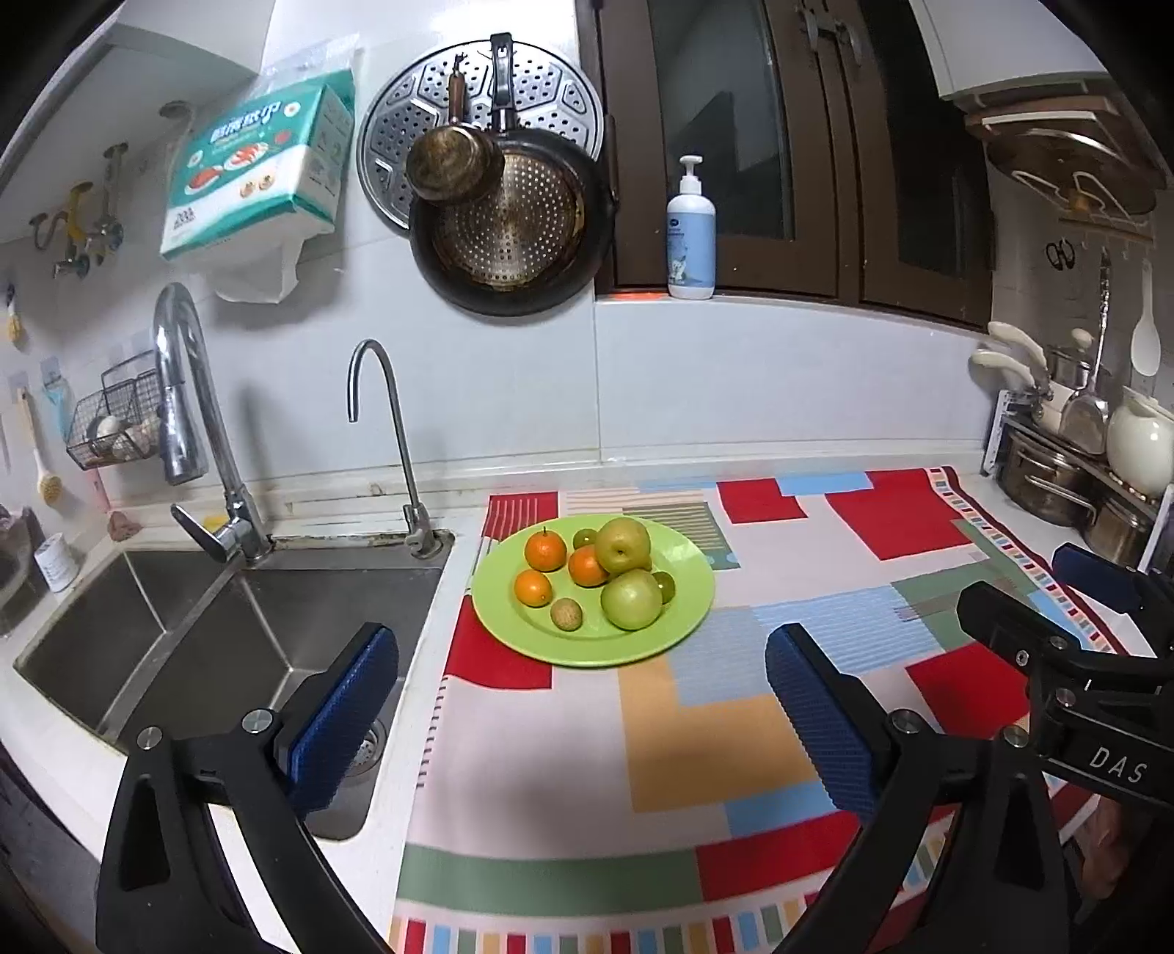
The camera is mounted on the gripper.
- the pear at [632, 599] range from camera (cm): 35
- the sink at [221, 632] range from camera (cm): 39
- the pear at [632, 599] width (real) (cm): 5
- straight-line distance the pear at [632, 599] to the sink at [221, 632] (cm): 48
